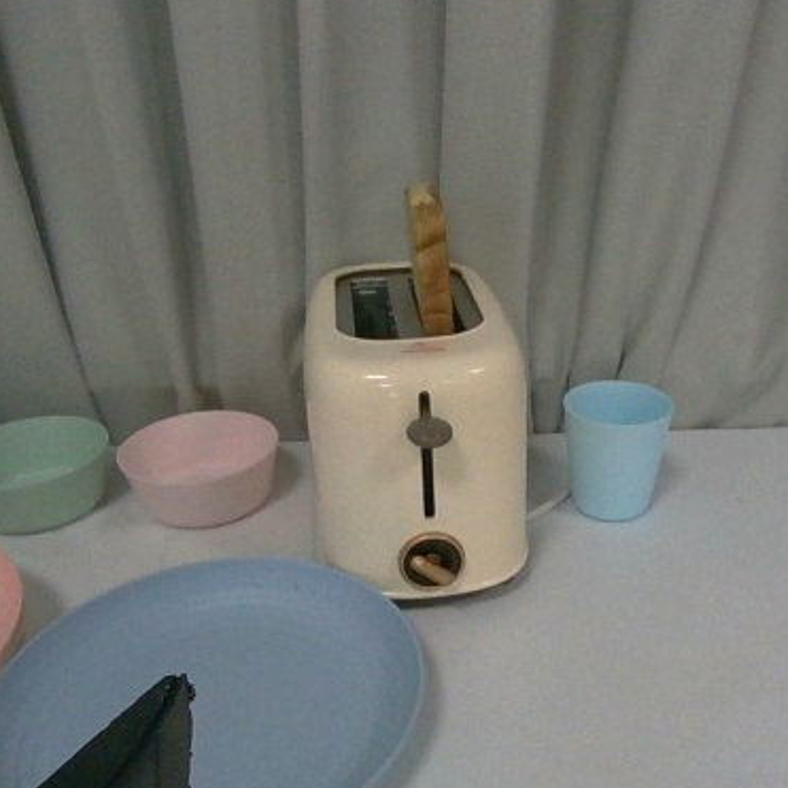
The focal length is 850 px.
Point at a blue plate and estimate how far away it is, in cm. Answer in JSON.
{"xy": [302, 665], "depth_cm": 47.9}
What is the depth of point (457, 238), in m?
0.620
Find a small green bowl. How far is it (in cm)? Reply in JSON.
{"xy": [15, 459], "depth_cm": 66.6}
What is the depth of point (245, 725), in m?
0.443
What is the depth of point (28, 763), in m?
0.412
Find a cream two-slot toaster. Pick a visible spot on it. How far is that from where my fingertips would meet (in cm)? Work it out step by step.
Where the fingertips would meet: at (500, 680), depth ≈ 10.0 cm
Cream two-slot toaster: at (417, 417), depth ≈ 46.4 cm
Forward = object depth - fingertip depth = 46.4 - 10.0 = 36.4 cm
Right of the fingertips ≈ -1.7 cm
Down from the fingertips ≈ -6.3 cm
Total distance = √(forward² + right² + down²) = √(36.4² + (-1.7)² + (-6.3)²) = 37.0 cm
